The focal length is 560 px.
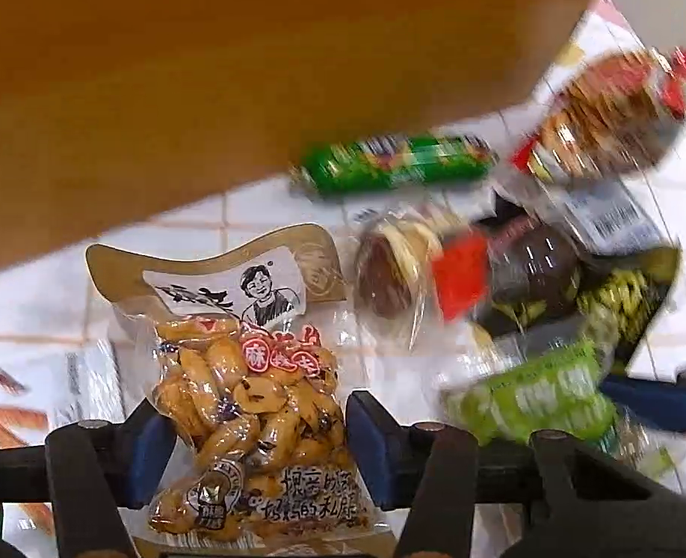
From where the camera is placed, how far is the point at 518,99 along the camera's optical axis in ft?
0.92

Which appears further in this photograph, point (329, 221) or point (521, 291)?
point (329, 221)

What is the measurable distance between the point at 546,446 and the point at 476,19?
0.17m

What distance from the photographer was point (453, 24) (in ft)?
0.63

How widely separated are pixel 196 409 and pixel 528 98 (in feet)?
0.82

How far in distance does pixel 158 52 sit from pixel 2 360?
0.11m

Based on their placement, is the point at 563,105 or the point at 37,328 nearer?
the point at 37,328

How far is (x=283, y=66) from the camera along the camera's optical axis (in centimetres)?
16.7

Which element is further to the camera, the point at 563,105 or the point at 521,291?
the point at 563,105

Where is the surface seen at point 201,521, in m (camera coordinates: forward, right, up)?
(0.114, -0.030, -0.055)

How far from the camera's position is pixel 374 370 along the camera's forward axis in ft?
0.64

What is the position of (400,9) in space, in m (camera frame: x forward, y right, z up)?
(0.171, 0.021, 0.089)

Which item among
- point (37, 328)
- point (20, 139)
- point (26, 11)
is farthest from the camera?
point (37, 328)

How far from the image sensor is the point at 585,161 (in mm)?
229

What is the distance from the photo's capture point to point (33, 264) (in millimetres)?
181

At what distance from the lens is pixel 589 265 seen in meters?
0.20

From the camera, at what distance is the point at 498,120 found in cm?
28.0

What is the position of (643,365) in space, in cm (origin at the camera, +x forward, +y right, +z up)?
(23.1, 14.1, -4.0)

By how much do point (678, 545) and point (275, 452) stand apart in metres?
0.09

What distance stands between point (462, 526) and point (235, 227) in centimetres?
16.0

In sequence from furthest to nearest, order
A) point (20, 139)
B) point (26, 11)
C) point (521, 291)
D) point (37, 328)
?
1. point (521, 291)
2. point (37, 328)
3. point (20, 139)
4. point (26, 11)

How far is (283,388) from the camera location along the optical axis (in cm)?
13.0

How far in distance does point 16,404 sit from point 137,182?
8.4cm
